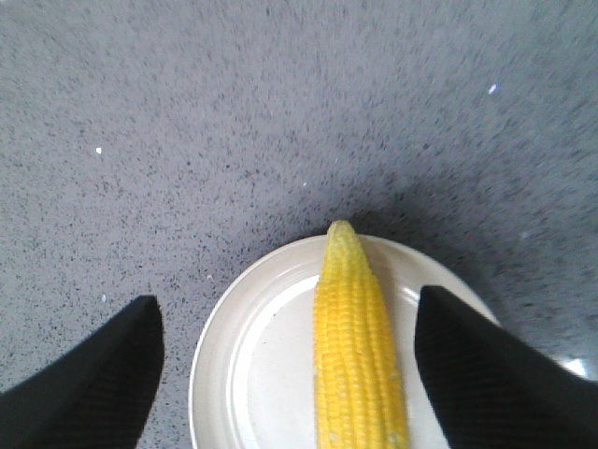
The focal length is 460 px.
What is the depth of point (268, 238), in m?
0.329
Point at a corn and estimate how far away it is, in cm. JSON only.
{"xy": [360, 406], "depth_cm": 24.4}
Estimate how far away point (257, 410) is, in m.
0.305
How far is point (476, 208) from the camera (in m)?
0.293
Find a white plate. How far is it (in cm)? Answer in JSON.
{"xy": [252, 371], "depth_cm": 30.8}
